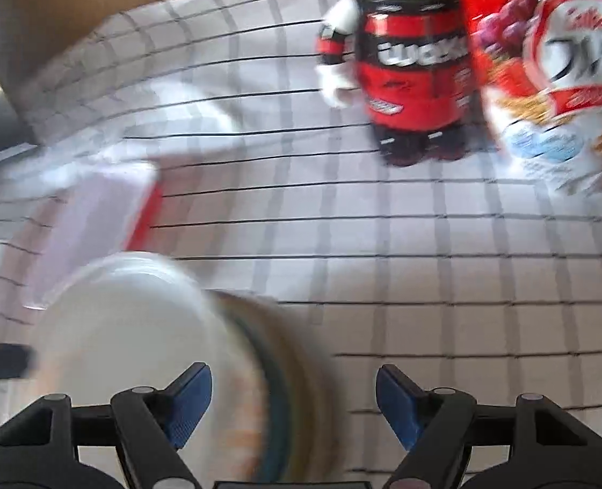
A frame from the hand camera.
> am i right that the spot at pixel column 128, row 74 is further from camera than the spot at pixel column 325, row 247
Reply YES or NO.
YES.
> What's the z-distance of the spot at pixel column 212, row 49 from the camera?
Approximately 374 mm.
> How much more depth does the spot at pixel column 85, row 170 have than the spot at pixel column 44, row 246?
Approximately 77 mm.
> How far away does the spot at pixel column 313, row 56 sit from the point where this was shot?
Approximately 369 mm.
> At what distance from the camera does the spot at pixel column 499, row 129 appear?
Approximately 284 mm.
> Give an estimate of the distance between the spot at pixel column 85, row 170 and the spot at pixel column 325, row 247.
Approximately 319 mm.
